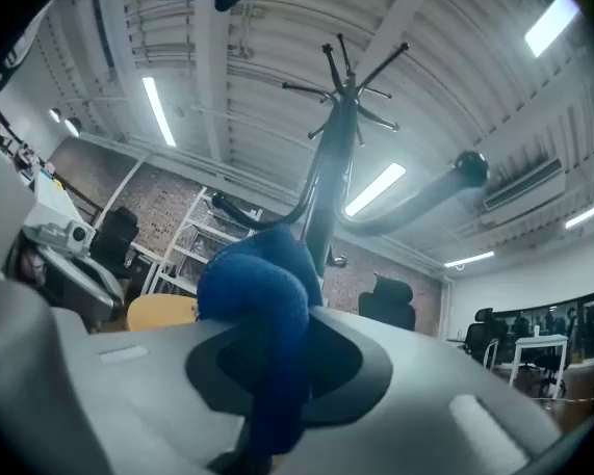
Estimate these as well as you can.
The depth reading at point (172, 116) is 6 feet.
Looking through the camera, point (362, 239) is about 11 feet away.
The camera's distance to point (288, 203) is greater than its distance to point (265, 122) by 4 feet.
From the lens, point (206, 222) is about 7 feet away.
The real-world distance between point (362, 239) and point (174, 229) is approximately 12 feet.
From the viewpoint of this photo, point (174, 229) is 8 feet away.
